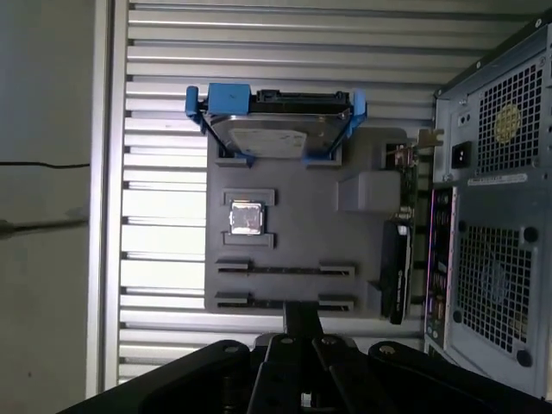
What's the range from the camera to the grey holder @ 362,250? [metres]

0.369

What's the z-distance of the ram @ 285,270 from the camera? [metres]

0.367

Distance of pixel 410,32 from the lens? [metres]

0.373

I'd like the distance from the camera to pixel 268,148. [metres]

0.318

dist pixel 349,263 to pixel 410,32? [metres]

0.263

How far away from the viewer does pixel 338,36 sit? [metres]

0.375

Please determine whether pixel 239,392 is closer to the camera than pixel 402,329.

Yep

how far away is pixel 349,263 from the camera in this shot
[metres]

0.369

